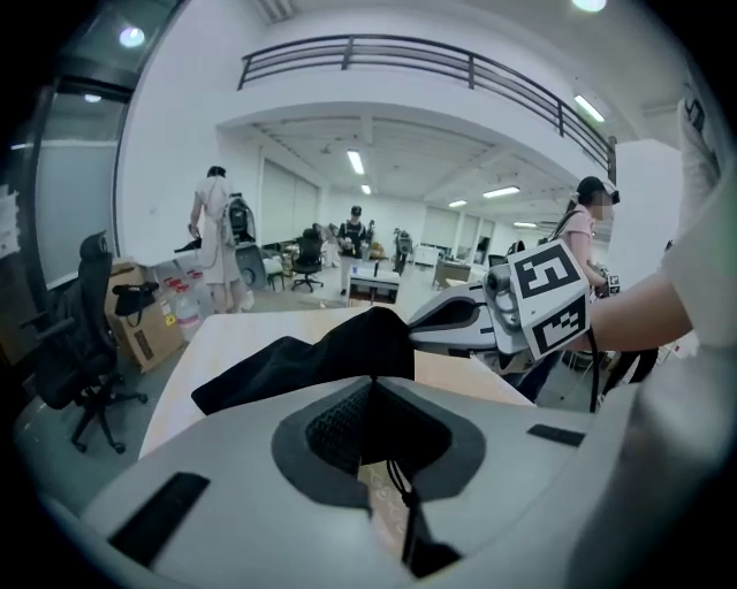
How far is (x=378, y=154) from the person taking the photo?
3059 mm

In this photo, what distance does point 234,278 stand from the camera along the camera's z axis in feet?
4.346

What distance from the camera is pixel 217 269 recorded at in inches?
47.12

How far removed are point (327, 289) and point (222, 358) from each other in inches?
127.38

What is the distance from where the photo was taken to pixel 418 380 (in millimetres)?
338

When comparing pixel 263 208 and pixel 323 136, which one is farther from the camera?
pixel 263 208

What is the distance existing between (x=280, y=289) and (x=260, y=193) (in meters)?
1.841

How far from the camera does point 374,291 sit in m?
2.280

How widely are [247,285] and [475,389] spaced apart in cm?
180.2

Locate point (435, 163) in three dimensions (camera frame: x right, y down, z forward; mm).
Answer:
(1328, -2695, 3061)

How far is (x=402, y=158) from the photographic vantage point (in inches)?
121.32

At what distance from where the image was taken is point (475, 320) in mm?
167

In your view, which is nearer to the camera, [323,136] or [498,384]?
[498,384]

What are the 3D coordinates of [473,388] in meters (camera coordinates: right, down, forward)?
(0.222, 0.213, 0.323)

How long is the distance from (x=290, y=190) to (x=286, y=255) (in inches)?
70.71

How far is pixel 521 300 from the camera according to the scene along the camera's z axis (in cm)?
12.1

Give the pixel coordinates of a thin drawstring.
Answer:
[405,498]

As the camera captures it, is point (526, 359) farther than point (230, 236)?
No
